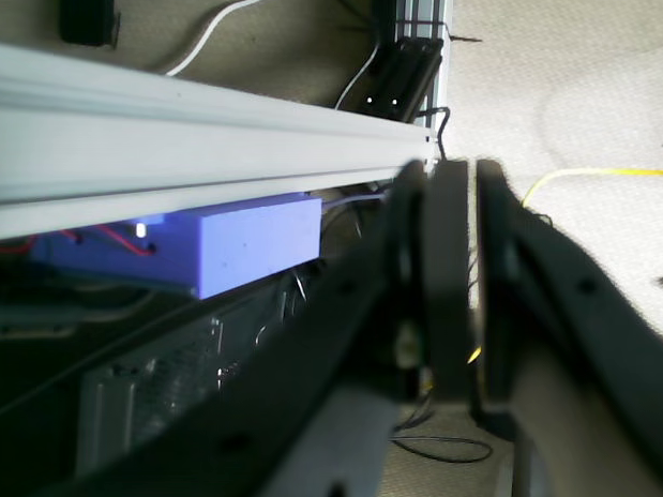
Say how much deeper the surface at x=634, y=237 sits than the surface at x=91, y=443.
~23.2 cm
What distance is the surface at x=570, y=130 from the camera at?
~80.7 cm
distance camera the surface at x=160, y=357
~63.6 cm
